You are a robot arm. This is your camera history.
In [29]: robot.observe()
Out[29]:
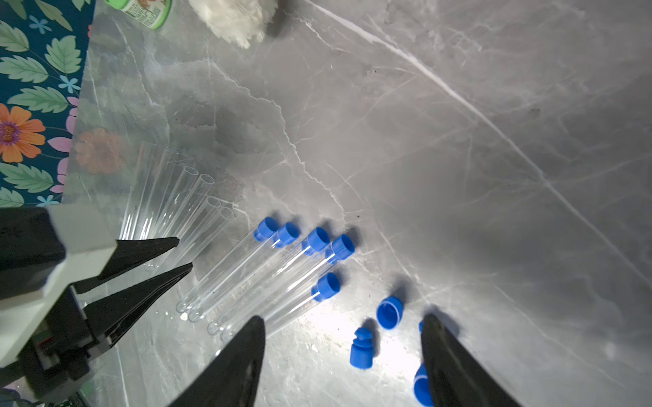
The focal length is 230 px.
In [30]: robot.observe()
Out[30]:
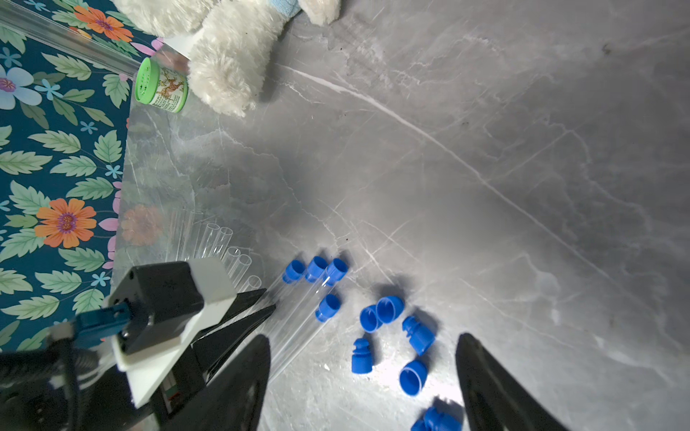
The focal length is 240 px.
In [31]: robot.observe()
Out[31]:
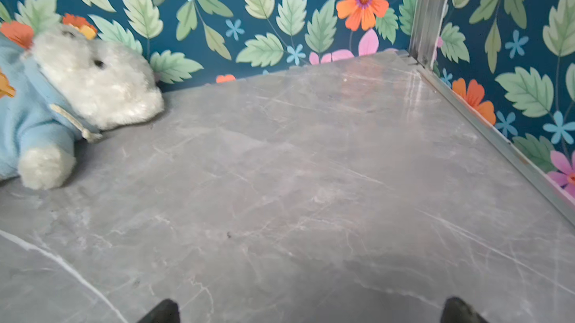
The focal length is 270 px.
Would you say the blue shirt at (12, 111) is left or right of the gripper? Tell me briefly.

From what I can see, left.

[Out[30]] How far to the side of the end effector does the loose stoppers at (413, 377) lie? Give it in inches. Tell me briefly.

1.4 inches right, roughly.

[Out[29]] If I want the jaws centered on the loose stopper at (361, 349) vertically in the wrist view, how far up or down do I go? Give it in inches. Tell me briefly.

Around 2.5 inches down, I think.

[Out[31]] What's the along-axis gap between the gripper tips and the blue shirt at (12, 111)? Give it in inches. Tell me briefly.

Approximately 7.8 inches.

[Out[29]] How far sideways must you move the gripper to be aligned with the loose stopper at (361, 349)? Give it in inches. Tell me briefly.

I'd say 0.6 inches right.

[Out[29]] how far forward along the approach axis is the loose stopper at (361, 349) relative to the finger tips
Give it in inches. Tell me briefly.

1.3 inches or so.

